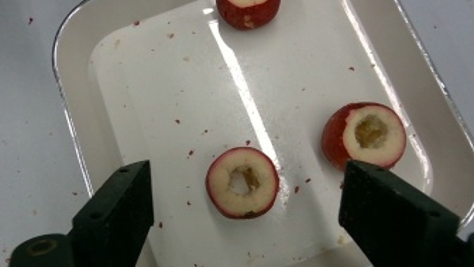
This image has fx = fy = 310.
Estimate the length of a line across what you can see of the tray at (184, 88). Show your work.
Actual span ~ 15.0 cm
Opposite edges: (88, 185), (430, 66)
Span in pixels = sqrt((430 - 88)**2 + (185 - 66)**2) = 362 px
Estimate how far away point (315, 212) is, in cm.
13.4
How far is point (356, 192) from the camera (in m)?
0.089
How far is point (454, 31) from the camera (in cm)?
14.8
